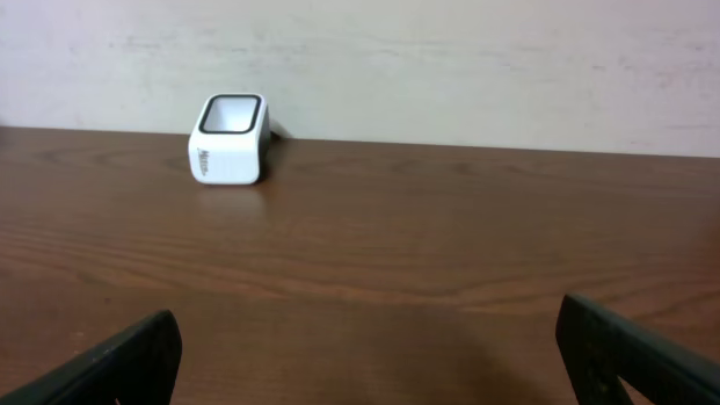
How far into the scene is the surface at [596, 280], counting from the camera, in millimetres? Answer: 350 millimetres
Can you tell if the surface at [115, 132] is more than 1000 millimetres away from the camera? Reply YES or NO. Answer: NO
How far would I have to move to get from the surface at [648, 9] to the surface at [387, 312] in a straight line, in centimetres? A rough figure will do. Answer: 53 centimetres
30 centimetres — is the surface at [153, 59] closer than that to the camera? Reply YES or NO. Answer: NO
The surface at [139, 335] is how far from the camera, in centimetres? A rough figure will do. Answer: 8 centimetres
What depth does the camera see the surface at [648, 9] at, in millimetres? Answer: 490 millimetres
